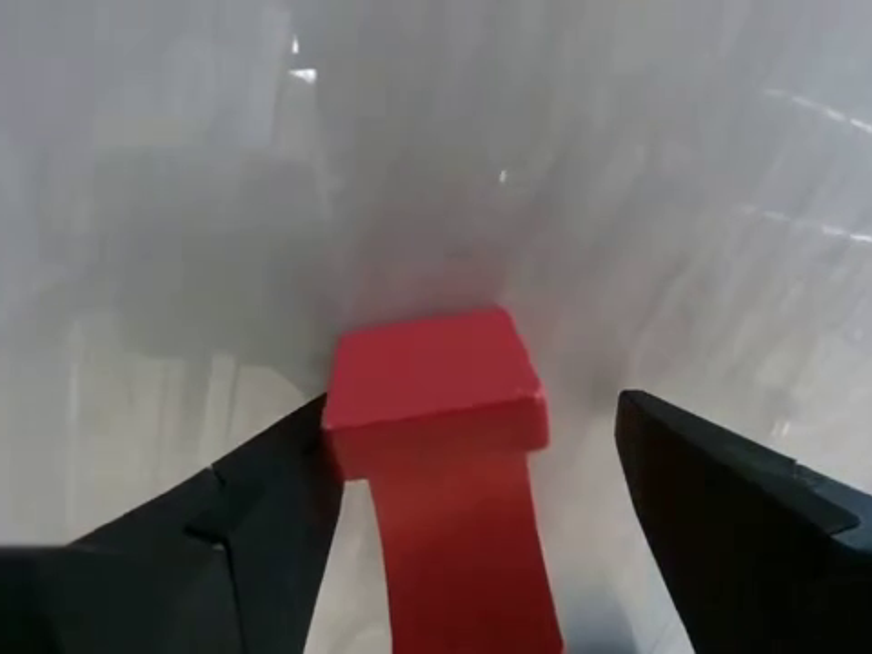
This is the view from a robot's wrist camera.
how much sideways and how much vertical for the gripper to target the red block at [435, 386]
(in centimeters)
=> Left: 1.1 centimetres / up: 1.9 centimetres
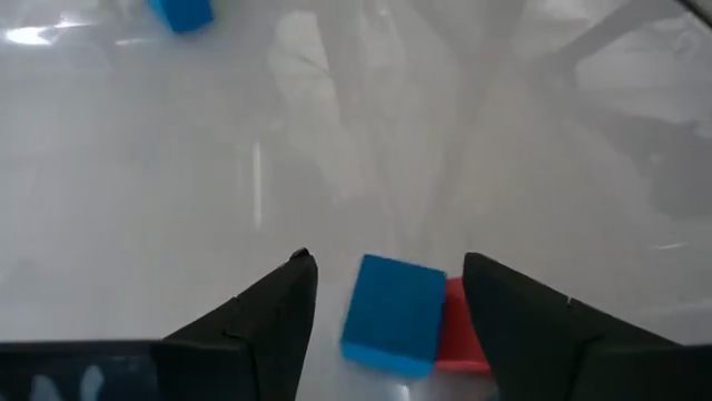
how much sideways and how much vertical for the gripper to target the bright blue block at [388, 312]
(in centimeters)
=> Left: 0.1 centimetres / down: 1.5 centimetres
